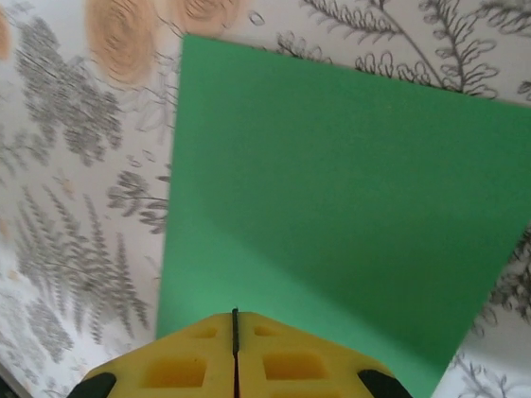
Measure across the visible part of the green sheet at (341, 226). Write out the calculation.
Actual size: about 10.0 cm
Opposite edges: (171, 189), (504, 262)
Apparent size = sqrt((504 - 171)^2 + (262 - 189)^2) = 341 px
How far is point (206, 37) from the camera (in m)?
0.108
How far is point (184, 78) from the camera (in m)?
0.118
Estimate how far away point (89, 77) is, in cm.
15.0
